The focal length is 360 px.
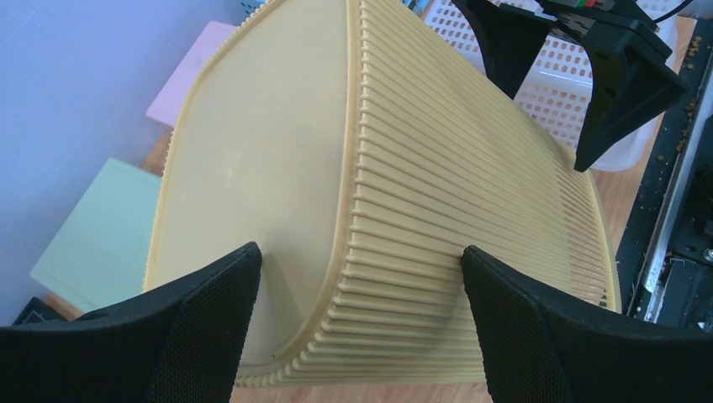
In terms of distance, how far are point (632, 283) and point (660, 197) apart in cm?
11.8

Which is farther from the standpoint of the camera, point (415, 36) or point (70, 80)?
point (70, 80)

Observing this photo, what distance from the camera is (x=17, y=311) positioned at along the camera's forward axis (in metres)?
0.535

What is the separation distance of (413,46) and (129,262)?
1.491 feet

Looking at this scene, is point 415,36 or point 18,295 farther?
point 18,295

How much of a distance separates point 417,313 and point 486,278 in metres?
0.029

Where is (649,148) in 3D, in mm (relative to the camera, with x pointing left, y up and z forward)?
(-370, 74, 463)

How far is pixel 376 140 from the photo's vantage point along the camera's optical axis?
129mm

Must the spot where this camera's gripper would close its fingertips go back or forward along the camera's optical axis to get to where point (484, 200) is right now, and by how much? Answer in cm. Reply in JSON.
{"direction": "forward", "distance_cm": 2.7}

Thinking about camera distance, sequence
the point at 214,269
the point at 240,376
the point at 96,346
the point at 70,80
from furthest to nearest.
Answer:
the point at 70,80 → the point at 240,376 → the point at 214,269 → the point at 96,346

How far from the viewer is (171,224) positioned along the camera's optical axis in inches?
7.94

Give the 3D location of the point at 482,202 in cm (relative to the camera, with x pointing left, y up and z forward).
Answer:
(-5.7, 0.1, 17.4)

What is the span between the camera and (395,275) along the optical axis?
126 millimetres

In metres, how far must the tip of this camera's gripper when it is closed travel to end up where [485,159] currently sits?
0.084

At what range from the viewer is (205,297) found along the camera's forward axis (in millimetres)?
97

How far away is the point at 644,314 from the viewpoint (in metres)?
0.400

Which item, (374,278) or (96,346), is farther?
(374,278)

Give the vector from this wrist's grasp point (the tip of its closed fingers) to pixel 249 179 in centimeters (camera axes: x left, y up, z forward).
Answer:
(5.0, 3.0, 1.3)

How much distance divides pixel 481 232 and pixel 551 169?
0.129 m

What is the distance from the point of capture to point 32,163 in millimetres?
483

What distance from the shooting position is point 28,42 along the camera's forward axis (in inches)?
17.10

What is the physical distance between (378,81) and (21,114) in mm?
545

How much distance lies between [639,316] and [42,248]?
799 millimetres

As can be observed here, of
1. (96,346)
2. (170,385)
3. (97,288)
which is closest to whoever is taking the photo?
(96,346)

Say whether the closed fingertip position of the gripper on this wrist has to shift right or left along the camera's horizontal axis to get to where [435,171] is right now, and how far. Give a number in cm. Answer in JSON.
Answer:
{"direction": "right", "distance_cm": 3.1}

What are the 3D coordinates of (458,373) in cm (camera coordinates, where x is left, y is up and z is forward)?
(-4.4, -7.8, 16.7)

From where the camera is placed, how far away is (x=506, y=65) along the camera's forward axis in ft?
0.984
